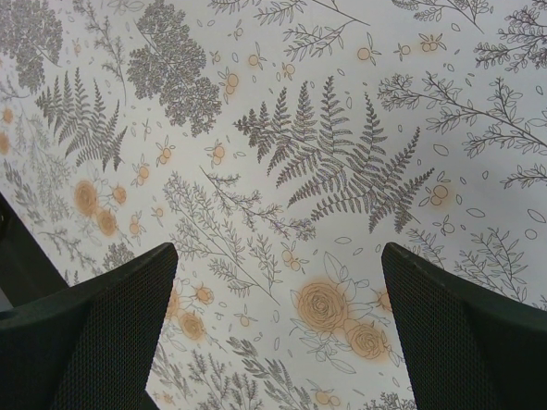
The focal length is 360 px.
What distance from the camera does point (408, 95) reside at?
0.771 feet

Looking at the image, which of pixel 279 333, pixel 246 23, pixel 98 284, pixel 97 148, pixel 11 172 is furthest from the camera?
pixel 11 172

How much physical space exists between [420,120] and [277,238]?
0.455 ft

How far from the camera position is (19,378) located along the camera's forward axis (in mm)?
63

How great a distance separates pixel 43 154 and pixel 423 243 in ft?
1.422

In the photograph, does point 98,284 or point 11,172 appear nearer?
point 98,284

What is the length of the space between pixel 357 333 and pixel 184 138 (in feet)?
0.723

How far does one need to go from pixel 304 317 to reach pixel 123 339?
209mm

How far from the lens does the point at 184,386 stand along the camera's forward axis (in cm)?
36.9

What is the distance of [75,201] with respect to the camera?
0.418 metres

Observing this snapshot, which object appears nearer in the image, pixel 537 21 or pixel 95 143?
pixel 537 21

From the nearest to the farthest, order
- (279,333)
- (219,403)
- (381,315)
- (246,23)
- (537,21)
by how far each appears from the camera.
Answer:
(537,21)
(381,315)
(246,23)
(279,333)
(219,403)

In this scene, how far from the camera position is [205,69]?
31.0 centimetres

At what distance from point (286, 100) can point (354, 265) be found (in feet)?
0.440

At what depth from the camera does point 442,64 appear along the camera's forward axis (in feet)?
0.733

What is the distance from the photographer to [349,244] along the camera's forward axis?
0.267m

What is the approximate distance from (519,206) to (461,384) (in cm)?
17.0

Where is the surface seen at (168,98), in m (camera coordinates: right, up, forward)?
(-0.095, 0.097, 0.333)

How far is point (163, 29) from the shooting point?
0.326m

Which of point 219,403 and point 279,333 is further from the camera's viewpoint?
point 219,403

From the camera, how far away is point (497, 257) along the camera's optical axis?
0.221 m

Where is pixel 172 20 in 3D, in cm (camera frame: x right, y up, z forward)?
(-8.9, 16.2, 32.0)

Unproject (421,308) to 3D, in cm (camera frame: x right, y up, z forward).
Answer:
(4.5, -3.1, 10.8)
